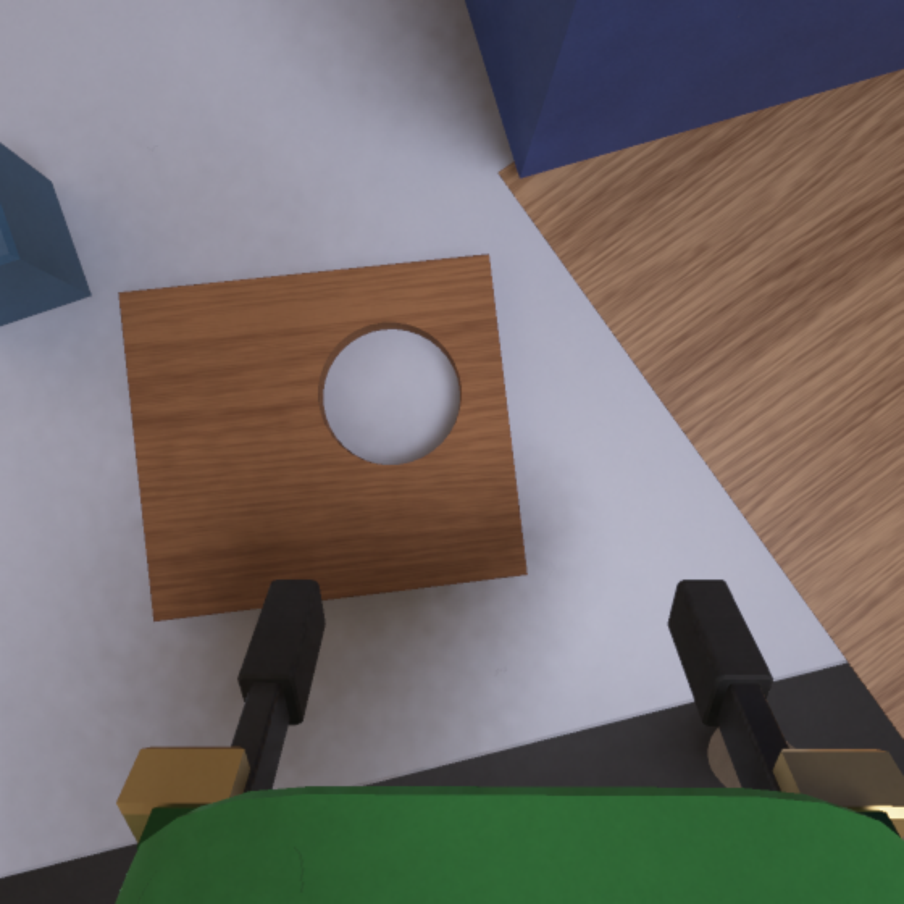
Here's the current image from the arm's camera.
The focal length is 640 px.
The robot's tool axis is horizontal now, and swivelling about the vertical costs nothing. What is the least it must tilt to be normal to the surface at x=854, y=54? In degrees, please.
0
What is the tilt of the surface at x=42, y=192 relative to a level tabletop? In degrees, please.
90
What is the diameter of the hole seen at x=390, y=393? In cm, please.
4
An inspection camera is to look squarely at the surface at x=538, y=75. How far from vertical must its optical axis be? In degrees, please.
90
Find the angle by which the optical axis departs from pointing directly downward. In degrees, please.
3
